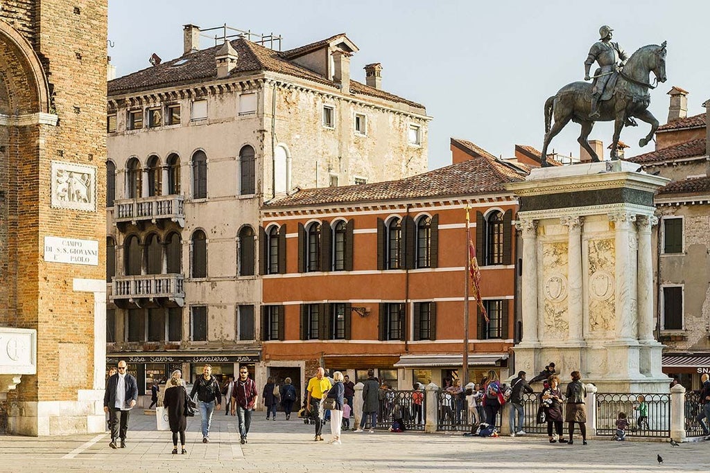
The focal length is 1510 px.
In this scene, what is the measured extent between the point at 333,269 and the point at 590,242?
2246 centimetres

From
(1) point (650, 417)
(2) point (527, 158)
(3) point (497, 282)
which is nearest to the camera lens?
(1) point (650, 417)

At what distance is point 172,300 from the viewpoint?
55.4m

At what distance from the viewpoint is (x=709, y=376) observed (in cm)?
4278

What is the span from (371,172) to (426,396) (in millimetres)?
27959

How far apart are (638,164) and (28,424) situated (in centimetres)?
2882

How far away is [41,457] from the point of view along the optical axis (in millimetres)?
23188

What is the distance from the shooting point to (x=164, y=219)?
5591 centimetres

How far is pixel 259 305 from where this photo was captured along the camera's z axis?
178 feet

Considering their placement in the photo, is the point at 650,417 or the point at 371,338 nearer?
the point at 650,417

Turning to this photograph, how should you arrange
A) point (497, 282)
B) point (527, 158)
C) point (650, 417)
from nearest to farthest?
point (650, 417) → point (497, 282) → point (527, 158)

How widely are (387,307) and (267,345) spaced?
4.96 metres

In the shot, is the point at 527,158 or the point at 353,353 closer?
the point at 353,353

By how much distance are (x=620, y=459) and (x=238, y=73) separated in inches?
1314

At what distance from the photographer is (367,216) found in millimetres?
51906

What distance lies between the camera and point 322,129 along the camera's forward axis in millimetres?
56750

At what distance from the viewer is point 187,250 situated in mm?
55625

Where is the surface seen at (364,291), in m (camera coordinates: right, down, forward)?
(0.32, 1.89, 52.00)

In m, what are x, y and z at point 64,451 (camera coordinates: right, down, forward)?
(-4.76, 3.52, 24.67)

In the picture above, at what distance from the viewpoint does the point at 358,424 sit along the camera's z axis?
109ft

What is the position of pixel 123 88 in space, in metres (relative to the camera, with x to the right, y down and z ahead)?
(-8.86, -5.68, 57.75)

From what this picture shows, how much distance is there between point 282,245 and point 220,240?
2.59m

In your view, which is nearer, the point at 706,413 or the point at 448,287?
the point at 706,413
